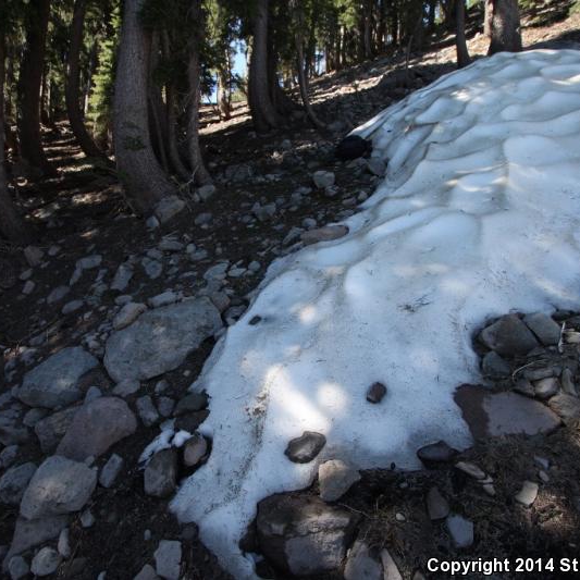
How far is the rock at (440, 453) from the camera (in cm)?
208.0
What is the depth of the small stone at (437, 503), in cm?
191.9
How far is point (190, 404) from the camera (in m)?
2.81
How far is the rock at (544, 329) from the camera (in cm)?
249.4
